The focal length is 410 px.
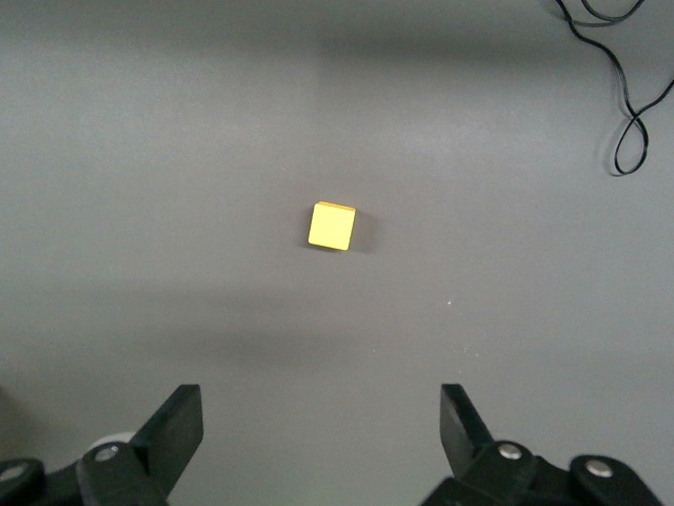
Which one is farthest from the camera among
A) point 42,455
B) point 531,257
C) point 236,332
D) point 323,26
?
point 42,455

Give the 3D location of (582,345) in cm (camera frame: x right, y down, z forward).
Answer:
(33.9, 12.6, 56.4)

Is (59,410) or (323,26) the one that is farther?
(59,410)

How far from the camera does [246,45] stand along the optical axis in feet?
1.697

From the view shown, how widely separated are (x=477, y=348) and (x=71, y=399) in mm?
608

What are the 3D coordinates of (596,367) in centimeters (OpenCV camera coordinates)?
(36.2, 15.9, 56.9)

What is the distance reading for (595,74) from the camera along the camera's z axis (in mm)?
506

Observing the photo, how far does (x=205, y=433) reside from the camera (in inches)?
24.07

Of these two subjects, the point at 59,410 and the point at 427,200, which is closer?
the point at 427,200

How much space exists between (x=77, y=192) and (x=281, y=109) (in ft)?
1.005

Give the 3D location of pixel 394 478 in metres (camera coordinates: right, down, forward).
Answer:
(0.082, 0.337, 0.611)

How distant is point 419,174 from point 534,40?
215 mm

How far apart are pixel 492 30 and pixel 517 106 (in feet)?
0.326

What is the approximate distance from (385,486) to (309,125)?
1.762 ft

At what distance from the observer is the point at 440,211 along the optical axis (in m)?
0.542

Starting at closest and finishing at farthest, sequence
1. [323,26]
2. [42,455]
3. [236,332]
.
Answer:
[323,26] < [236,332] < [42,455]

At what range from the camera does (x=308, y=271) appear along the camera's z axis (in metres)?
0.563

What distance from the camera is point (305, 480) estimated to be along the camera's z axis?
618 mm

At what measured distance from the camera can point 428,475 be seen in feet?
1.995

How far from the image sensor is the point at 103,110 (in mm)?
538

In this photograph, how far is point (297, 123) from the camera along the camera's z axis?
0.530 m

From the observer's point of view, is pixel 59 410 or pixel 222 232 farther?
pixel 59 410

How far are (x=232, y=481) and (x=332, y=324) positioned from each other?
0.983 feet
